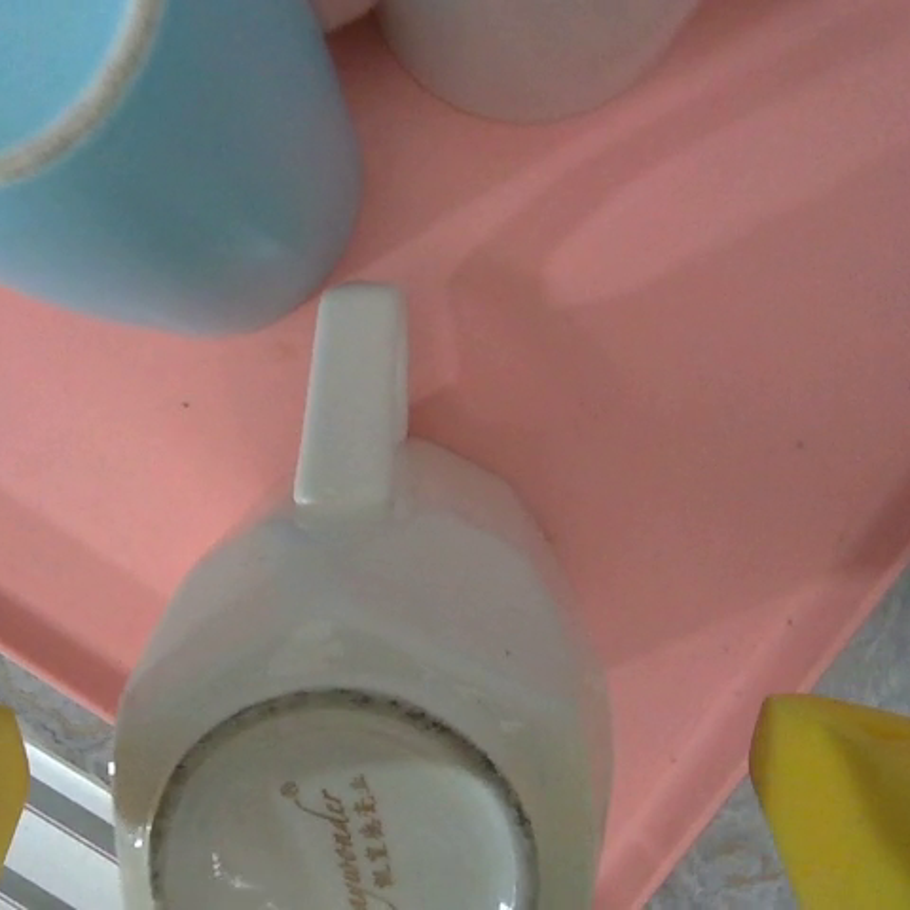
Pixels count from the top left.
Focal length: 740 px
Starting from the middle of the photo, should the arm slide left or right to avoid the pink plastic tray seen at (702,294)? left
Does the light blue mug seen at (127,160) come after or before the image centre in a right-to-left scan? after
